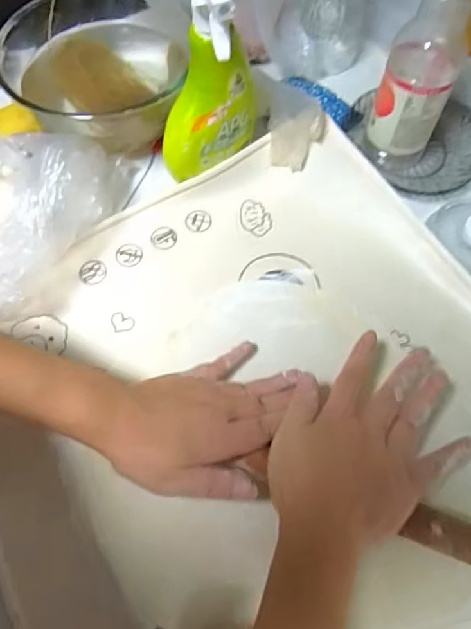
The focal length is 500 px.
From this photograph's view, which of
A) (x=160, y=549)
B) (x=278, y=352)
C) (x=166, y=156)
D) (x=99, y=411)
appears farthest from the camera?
(x=166, y=156)

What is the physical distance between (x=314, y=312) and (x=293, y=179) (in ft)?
0.503

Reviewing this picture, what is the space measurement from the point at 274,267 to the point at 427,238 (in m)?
0.146

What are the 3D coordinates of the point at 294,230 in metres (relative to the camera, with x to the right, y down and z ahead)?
(0.058, -0.084, 0.493)

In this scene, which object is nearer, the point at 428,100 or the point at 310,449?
the point at 310,449

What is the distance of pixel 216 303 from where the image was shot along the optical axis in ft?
1.472

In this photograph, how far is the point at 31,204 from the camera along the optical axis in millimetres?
402

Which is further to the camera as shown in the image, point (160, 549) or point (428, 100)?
point (428, 100)

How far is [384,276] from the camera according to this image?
458 millimetres

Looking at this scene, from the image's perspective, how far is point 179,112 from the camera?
447mm

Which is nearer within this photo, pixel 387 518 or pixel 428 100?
pixel 387 518

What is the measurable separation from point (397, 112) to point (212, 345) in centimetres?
27.6

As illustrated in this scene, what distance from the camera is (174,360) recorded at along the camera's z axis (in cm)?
43.1

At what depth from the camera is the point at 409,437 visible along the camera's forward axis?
36.6 centimetres

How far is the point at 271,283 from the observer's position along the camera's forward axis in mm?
464

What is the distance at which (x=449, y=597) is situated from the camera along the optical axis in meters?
0.361

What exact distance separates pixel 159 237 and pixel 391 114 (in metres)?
0.251

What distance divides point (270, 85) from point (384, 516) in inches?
15.74

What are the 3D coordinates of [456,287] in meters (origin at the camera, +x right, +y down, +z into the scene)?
(0.197, -0.025, 0.457)

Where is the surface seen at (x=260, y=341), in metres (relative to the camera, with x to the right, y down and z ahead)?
(0.021, 0.022, 0.439)

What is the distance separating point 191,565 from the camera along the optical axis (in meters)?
0.364

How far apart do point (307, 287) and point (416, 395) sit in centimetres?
13.6

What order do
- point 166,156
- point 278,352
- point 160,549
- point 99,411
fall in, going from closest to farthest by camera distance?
point 99,411, point 160,549, point 278,352, point 166,156
